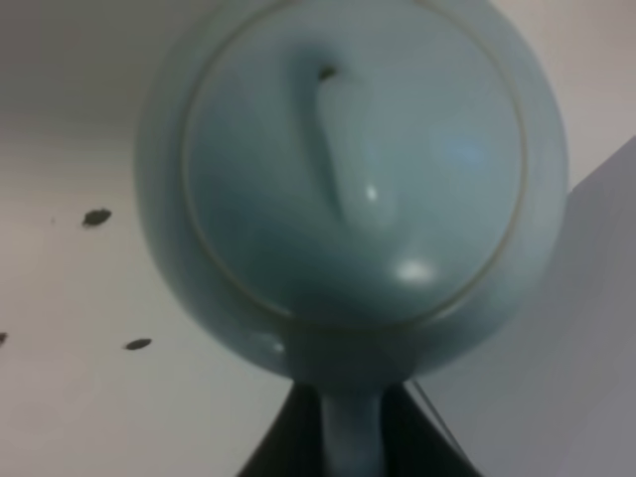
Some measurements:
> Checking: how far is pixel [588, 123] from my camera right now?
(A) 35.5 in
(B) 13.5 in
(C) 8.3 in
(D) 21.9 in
(B)
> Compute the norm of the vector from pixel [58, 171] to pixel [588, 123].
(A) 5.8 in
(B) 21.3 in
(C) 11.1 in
(C)
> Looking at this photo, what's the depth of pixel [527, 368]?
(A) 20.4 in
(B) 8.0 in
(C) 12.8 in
(A)
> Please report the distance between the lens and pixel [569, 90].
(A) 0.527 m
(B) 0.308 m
(B)
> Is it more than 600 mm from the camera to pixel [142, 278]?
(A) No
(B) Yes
(A)
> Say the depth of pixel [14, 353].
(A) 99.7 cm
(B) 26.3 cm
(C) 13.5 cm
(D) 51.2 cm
(B)
